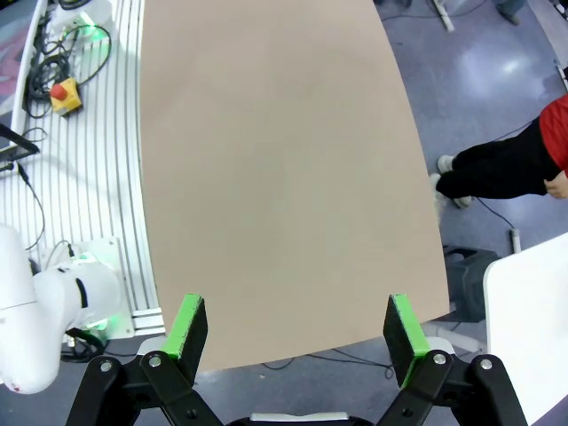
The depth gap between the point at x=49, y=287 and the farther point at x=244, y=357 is 16 centimetres.
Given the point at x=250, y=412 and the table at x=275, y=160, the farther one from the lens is the point at x=250, y=412.
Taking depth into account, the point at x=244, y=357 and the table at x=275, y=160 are 39 centimetres apart.
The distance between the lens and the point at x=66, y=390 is 123 centimetres.
